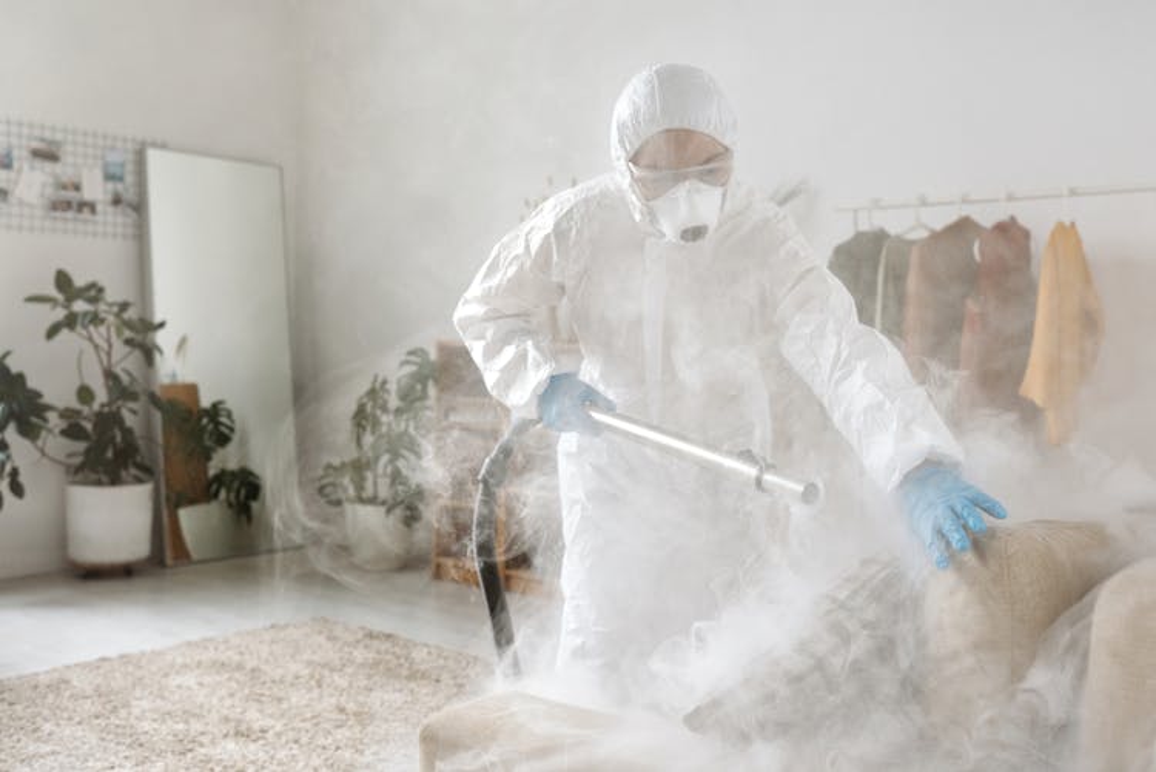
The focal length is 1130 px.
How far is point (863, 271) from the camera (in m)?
3.201
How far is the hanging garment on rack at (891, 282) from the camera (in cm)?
314.3
